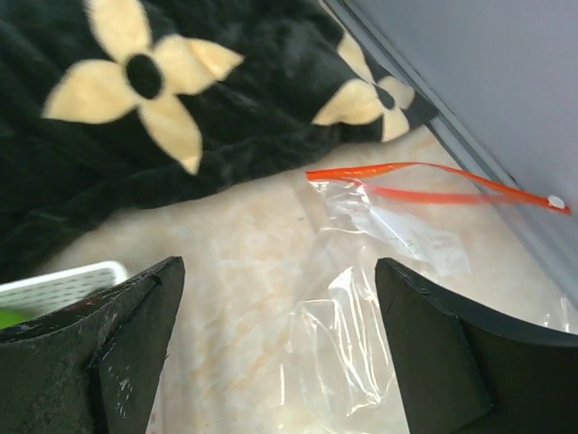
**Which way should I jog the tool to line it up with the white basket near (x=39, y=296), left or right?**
Left

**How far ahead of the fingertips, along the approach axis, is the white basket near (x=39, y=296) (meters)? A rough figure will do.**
Around 0.07 m

